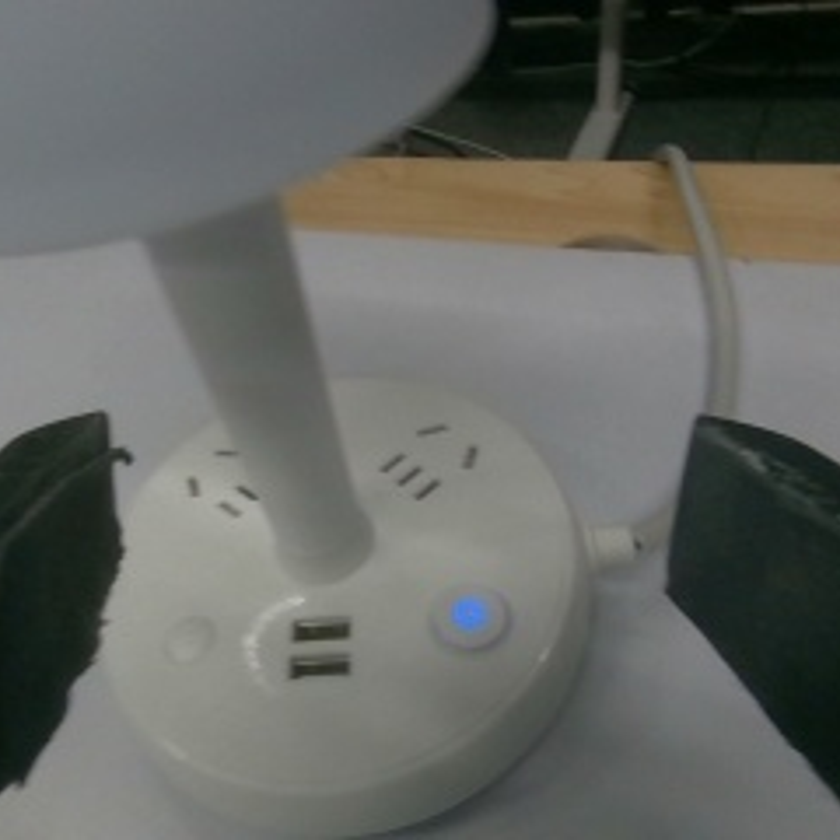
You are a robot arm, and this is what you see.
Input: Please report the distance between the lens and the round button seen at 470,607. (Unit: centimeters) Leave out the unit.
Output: 16
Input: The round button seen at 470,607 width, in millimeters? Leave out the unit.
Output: 16
